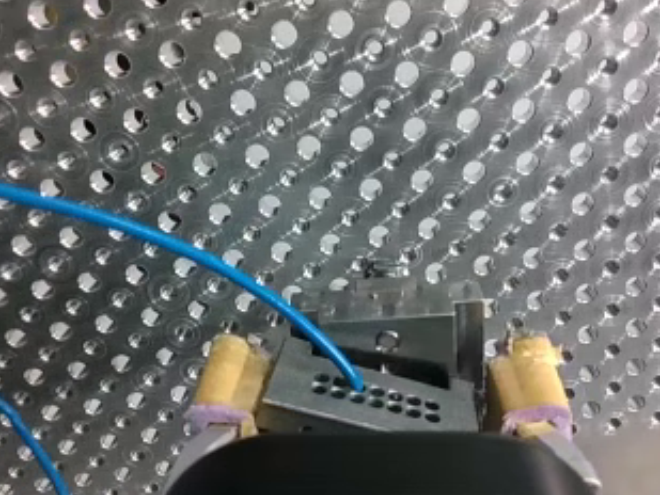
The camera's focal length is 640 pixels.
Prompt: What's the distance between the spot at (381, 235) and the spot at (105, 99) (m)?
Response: ~0.112 m

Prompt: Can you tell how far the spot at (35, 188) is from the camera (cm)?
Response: Roughly 25.3 cm.

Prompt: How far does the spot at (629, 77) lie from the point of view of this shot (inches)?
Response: The depth is 8.9 in.

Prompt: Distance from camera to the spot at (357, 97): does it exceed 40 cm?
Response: no

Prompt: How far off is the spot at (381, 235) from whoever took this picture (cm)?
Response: Roughly 25.4 cm.

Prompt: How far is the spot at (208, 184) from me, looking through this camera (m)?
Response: Around 0.249 m.

